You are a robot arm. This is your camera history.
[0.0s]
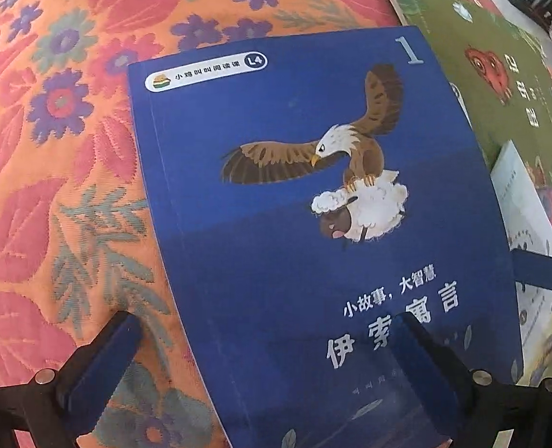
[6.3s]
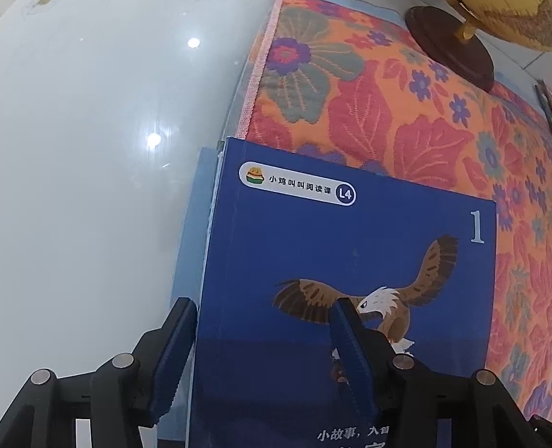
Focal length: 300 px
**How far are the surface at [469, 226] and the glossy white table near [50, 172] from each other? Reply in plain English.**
27.0 centimetres or so.

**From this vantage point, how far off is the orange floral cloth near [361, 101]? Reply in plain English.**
Its depth is about 19.6 centimetres.

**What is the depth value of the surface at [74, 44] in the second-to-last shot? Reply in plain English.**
Close to 11.0 centimetres.

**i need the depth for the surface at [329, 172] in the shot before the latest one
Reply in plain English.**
Close to 11.2 centimetres.

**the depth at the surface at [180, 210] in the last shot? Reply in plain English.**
Around 16.7 centimetres.

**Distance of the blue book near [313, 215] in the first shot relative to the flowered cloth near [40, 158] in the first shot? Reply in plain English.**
approx 12.3 centimetres

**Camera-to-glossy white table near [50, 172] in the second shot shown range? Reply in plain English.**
It's about 15.6 centimetres away.

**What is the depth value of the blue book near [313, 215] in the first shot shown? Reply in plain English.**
10.9 centimetres.

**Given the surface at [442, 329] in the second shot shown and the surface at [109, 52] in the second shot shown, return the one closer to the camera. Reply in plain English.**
Should be the surface at [442, 329] in the second shot shown.

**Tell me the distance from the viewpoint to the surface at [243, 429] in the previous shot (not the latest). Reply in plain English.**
It's 9.3 centimetres away.

